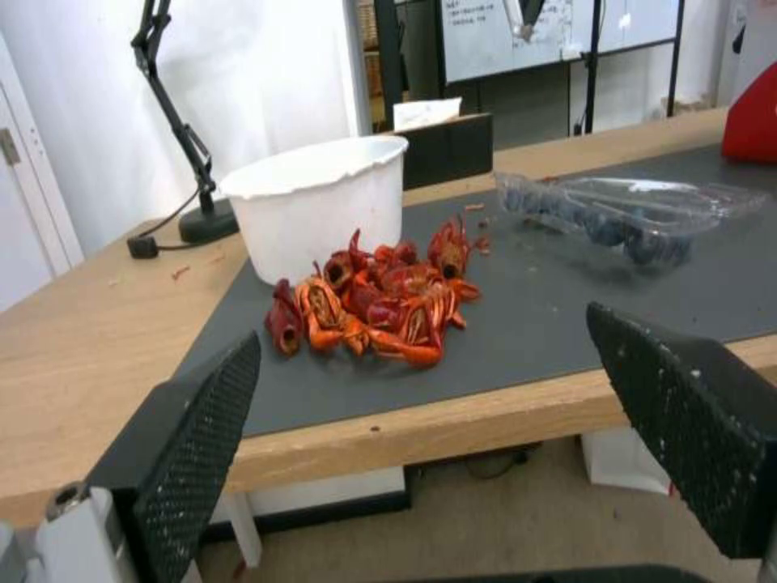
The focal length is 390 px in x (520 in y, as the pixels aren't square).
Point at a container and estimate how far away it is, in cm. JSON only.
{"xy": [300, 201], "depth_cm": 39.5}
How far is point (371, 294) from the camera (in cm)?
34.4
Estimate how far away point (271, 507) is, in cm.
119.4
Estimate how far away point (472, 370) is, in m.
0.28
